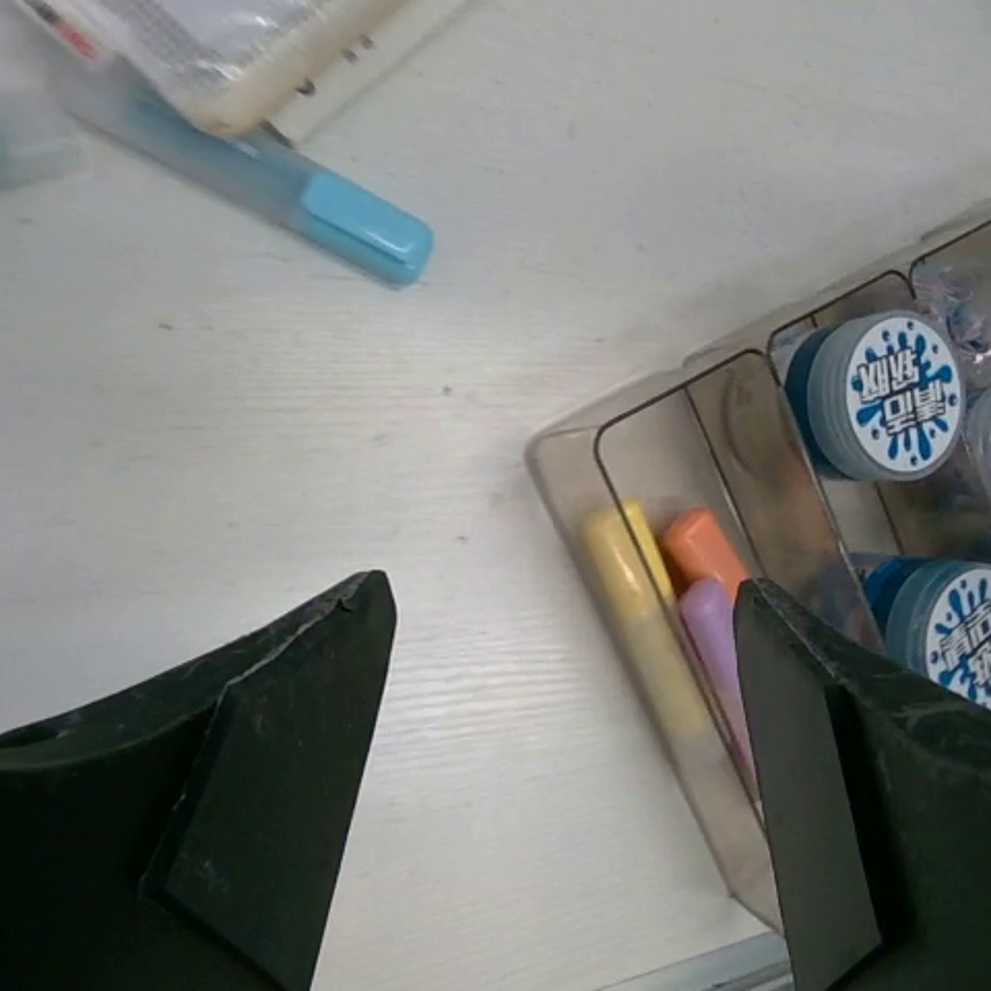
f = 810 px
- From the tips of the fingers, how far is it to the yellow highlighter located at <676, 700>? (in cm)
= 19.3
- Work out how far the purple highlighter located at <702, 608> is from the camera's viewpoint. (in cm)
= 31.3
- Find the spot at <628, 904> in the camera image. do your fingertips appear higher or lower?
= higher
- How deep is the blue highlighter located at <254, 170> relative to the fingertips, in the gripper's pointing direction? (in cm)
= 17.3
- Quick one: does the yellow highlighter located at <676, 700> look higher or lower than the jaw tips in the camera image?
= lower
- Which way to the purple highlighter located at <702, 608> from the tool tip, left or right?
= right
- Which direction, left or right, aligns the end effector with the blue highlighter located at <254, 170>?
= left
